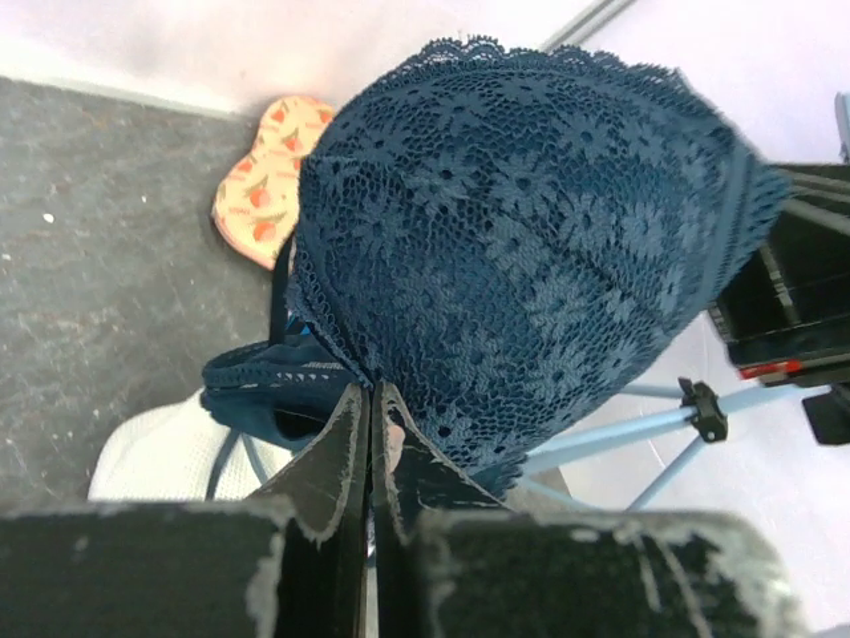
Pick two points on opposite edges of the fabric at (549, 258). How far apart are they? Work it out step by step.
Actual span: about 11.8 cm
Edge pixels: (370, 87), (654, 359)
Span in the image = sqrt((654 - 370)^2 + (359 - 87)^2) = 393 px
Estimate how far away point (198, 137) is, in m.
0.662
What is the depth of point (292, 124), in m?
0.720
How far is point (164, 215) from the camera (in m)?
0.583
